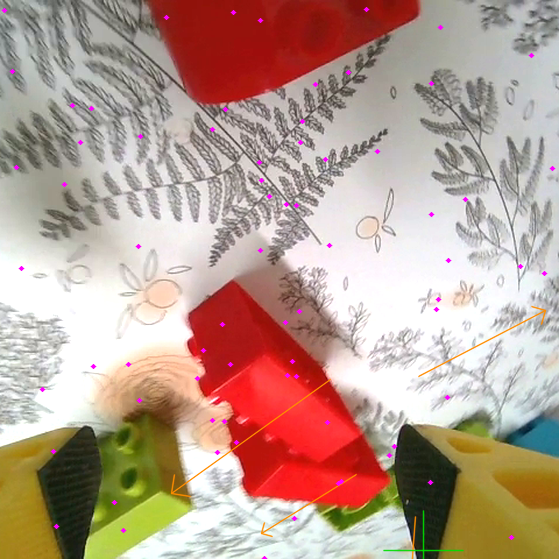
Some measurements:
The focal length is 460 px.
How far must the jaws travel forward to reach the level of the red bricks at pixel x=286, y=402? approximately 3.3 centimetres
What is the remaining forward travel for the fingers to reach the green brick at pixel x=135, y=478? approximately 3.5 centimetres
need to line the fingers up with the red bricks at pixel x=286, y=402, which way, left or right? right
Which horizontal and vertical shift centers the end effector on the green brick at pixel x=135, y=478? 3.5 centimetres to the left / 5.1 centimetres down
